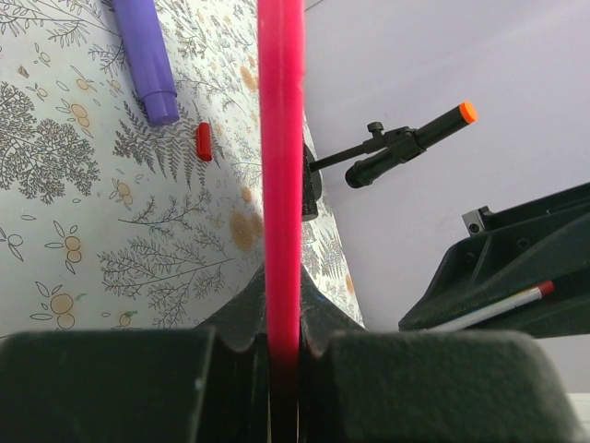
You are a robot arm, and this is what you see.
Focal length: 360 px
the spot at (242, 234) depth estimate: 0.40 metres
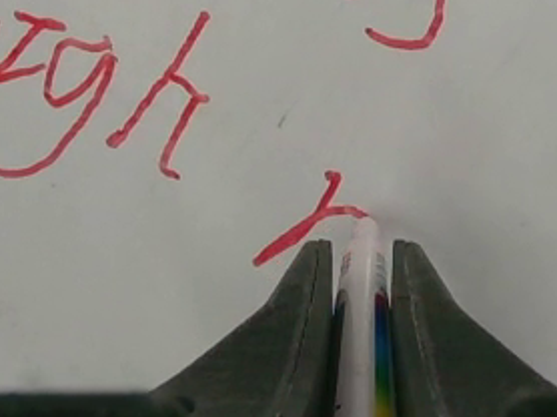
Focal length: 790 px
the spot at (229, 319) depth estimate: 0.23 metres
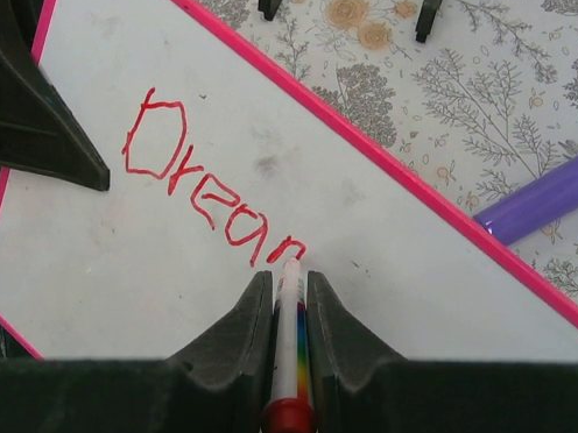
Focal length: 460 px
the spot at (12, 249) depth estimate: 0.30 metres
